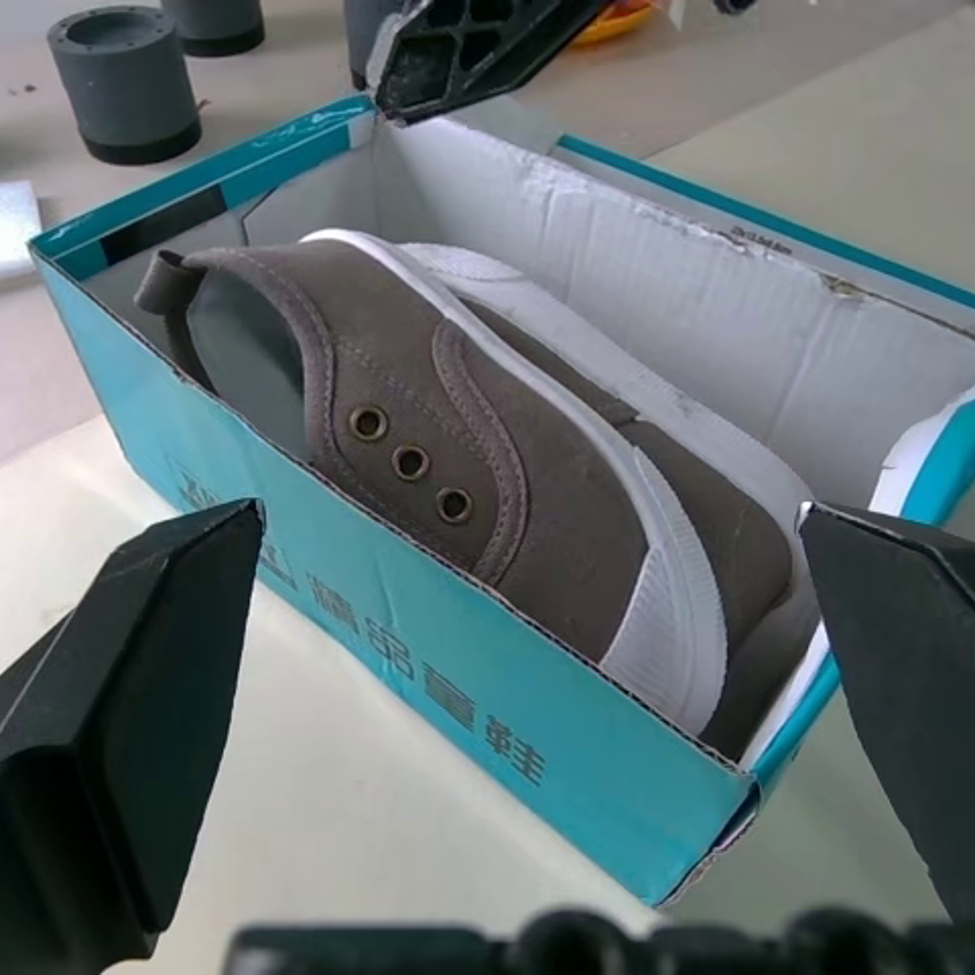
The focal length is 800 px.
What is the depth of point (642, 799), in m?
0.124
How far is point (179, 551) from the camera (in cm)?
7.7
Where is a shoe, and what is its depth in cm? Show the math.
Location: (423, 415)
Edges: (209, 252), (724, 611)
Size in pixels = sqrt((724 - 209)^2 + (611 - 252)^2) = 628 px
Actual size: about 12.1 cm
Distance from the camera = focal length * actual size / size in pixels = 800 * 12.1 / 628 = 15.4 cm
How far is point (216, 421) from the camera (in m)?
0.151
